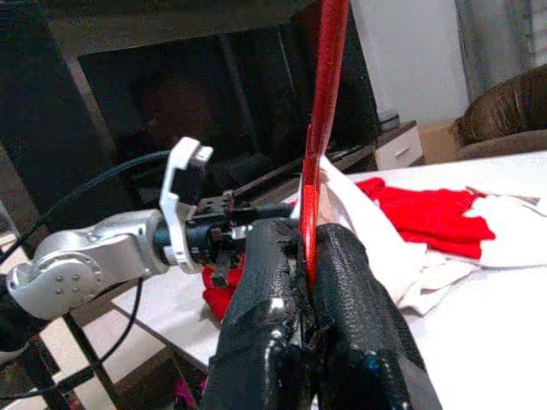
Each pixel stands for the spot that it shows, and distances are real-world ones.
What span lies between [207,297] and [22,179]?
0.681m

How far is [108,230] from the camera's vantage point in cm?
30.3

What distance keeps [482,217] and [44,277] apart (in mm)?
485

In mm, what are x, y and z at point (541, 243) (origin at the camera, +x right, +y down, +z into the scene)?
(295, 43, 375)

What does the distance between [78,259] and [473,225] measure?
435mm

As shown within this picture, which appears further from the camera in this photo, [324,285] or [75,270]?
[75,270]

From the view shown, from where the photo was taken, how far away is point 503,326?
296 mm

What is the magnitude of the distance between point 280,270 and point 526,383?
0.275 meters

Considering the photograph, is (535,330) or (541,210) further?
(541,210)

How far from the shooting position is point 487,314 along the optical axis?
314mm

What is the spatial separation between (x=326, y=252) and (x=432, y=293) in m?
0.334

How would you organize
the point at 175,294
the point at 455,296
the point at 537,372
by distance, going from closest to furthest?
1. the point at 537,372
2. the point at 455,296
3. the point at 175,294

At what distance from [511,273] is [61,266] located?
1.410ft

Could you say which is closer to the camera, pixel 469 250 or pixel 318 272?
pixel 318 272

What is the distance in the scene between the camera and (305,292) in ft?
0.217

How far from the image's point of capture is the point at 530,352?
26.5cm

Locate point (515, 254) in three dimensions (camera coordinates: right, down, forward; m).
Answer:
(0.264, 0.055, 0.371)

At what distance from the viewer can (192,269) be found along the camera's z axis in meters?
0.302

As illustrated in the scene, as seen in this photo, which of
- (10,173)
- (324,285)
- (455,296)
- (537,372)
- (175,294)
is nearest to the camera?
(324,285)

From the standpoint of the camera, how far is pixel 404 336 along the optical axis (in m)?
0.062

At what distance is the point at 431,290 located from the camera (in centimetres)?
36.1

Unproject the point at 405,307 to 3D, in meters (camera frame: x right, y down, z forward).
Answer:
(0.136, 0.105, 0.351)

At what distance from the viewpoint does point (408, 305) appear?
0.345 metres
